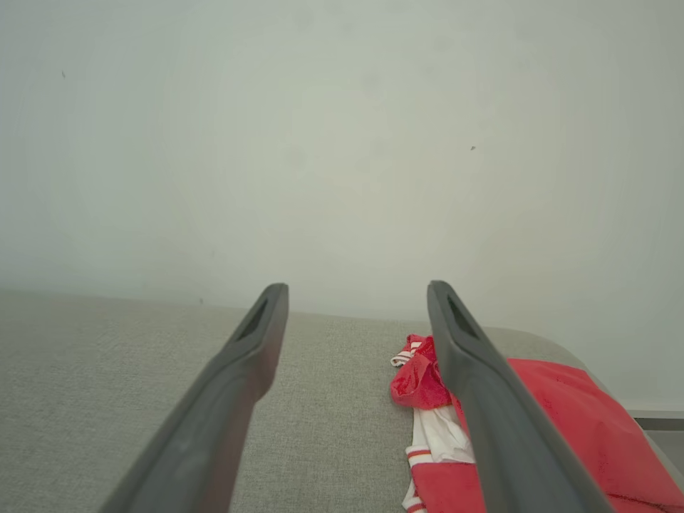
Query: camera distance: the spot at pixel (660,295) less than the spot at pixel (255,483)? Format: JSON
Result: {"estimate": false}
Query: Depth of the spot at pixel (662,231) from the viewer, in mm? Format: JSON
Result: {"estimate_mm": 515}
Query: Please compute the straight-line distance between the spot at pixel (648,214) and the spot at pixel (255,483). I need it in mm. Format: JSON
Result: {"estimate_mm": 640}
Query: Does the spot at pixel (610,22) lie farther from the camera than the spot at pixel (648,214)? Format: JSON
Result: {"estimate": false}
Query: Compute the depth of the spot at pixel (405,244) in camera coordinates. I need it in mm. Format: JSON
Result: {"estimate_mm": 547}
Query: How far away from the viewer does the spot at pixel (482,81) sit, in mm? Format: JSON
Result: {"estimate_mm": 454}
